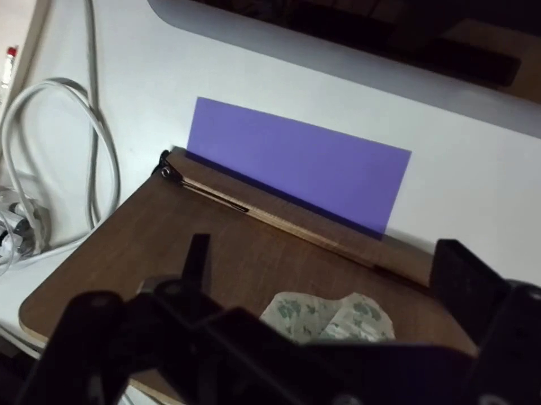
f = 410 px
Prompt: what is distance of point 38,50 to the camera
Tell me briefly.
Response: Maybe 0.497m.

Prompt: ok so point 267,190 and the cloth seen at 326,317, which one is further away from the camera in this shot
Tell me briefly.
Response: Point 267,190, by depth.

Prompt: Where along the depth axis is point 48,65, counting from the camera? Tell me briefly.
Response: Estimated at 0.500m.

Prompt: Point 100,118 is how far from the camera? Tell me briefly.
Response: It's about 0.508m away.

